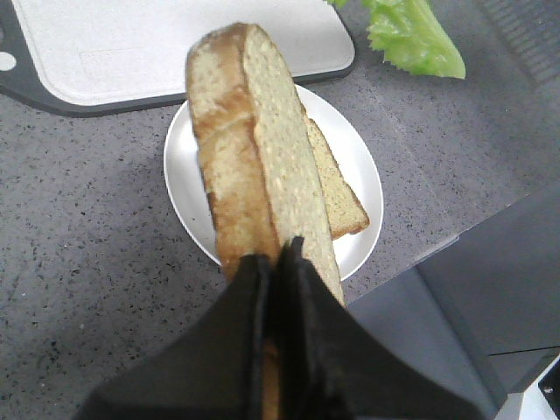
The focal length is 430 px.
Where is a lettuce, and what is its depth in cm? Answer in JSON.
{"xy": [405, 30], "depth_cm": 32.6}
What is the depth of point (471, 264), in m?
1.256
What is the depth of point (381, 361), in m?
0.072
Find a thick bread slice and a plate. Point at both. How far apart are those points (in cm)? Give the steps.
Thick bread slice: at (255, 155), depth ~ 12.0 cm
Plate: at (185, 188), depth ~ 31.0 cm
Offset in the image plane ~ 6.2 cm
Depth offset = 31.0 - 12.0 = 19.0 cm
Distance = sqrt(offset in the image plane**2 + depth offset**2) = sqrt(6.2**2 + 19.0**2) = 20.0 cm
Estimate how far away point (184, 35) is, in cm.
36.8
